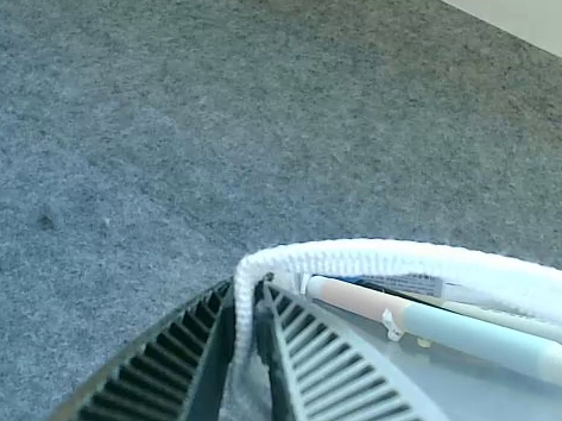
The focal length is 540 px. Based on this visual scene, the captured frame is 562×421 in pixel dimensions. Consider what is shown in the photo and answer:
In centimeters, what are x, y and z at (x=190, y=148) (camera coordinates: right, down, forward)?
(-6.0, -4.1, 35.3)

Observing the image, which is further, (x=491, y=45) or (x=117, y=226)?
(x=491, y=45)

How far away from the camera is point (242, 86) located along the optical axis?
0.393m

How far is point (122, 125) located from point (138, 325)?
5.45 inches

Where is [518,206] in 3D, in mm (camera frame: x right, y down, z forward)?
(165, -3, 377)

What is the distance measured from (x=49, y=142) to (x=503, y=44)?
38.1cm

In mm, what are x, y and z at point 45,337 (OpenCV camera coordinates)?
(-120, 64, 273)

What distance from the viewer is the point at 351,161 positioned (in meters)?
0.372

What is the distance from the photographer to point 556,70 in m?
0.467

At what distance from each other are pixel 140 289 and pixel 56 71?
17.5 cm

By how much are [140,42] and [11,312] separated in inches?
8.60

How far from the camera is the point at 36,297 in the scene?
28.3 cm

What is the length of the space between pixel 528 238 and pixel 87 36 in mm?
342

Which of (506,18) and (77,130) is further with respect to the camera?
(506,18)

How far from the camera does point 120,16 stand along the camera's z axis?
0.410m

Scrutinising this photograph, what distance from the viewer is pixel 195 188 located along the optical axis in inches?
13.25

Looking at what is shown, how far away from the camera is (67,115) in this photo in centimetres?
34.9

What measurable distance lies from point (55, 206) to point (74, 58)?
0.408ft

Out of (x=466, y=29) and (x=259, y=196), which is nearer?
(x=259, y=196)

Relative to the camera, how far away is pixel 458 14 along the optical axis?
1.591ft

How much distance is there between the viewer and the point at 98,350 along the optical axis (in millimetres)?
274
